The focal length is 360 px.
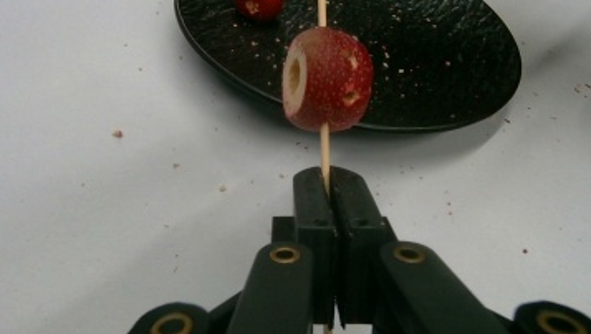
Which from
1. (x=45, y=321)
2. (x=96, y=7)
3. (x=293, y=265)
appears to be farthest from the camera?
(x=96, y=7)

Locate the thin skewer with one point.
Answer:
[325, 152]

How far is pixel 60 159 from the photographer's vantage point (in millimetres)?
148

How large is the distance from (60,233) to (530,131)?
241 mm

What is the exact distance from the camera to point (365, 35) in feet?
0.753

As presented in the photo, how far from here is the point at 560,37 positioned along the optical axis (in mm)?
291

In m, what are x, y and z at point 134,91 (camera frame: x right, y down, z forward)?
(-0.081, -0.038, 0.180)

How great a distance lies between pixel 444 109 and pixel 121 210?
154 millimetres

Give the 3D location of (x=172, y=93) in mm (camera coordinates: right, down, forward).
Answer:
(-63, -38, 183)

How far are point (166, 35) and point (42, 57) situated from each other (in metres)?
0.066

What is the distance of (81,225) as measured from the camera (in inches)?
5.19

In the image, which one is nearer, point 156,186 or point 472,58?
point 156,186

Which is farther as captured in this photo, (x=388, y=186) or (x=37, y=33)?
(x=37, y=33)

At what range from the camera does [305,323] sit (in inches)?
2.10

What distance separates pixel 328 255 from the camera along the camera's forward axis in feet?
0.255

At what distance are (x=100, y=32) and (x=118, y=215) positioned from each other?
0.127 m

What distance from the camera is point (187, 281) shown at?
125 mm

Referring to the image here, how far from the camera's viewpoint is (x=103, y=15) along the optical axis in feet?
0.705
